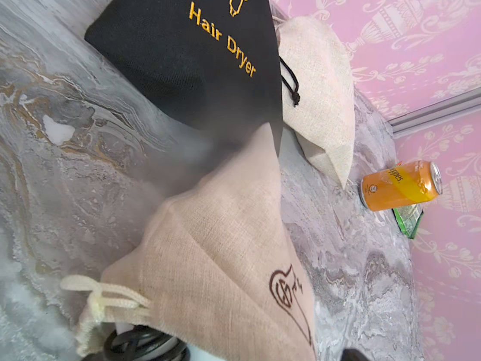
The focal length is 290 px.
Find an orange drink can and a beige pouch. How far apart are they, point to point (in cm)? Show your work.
Orange drink can: at (407, 185), depth ≈ 47.8 cm
Beige pouch: at (312, 49), depth ≈ 38.4 cm
Difference in the image plane ≈ 24.6 cm
Depth difference = 47.8 - 38.4 = 9.4 cm
Total distance = sqrt(difference in the image plane^2 + depth difference^2) = sqrt(24.6^2 + 9.4^2) = 26.3 cm
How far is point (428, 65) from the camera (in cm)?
61.4
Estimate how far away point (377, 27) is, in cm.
53.4
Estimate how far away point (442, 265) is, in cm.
67.3
